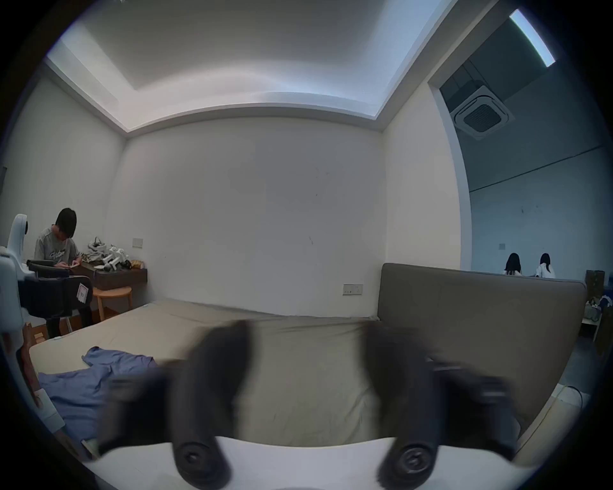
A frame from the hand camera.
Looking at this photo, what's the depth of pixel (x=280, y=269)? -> Approx. 1.46 meters.
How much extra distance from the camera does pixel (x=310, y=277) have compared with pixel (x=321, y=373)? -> Approx. 0.78 meters.
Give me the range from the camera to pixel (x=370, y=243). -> Approx. 1.52 meters.
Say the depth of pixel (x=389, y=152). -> Approx. 1.47 meters.
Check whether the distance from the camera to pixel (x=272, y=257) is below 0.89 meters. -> No.
